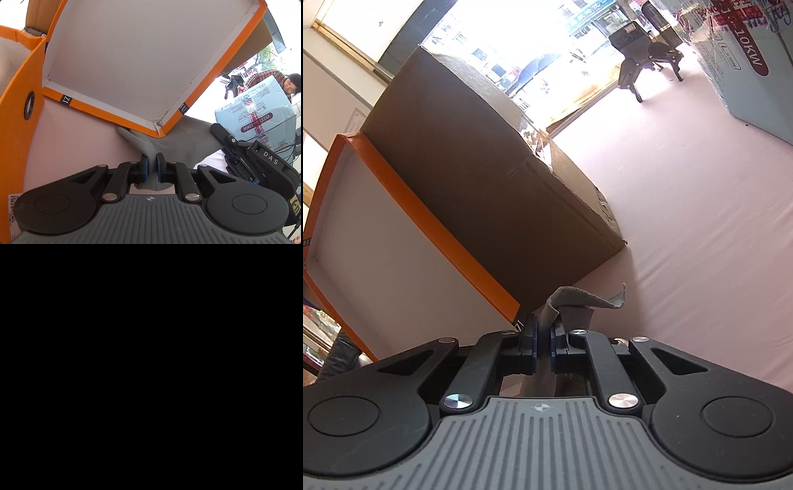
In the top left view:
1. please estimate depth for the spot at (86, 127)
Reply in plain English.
The spot at (86, 127) sits about 0.183 m away.
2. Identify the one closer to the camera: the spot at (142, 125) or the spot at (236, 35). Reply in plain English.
I'd say the spot at (236, 35).
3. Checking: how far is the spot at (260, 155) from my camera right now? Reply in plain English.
The depth is 0.126 m.
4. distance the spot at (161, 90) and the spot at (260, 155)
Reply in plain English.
Approximately 0.163 m.
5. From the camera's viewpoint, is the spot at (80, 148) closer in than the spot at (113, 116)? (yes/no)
Yes
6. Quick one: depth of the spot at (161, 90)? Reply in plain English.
The depth is 0.203 m.
